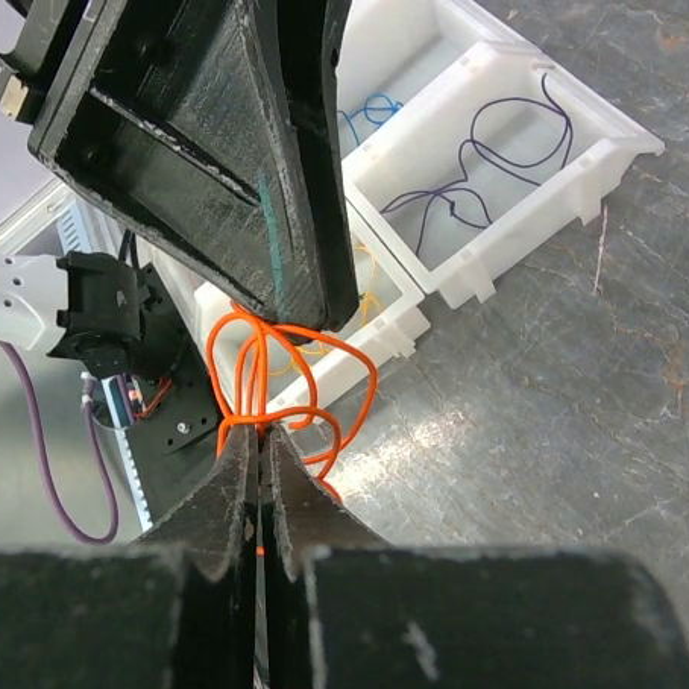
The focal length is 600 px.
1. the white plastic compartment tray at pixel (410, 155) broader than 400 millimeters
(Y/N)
N
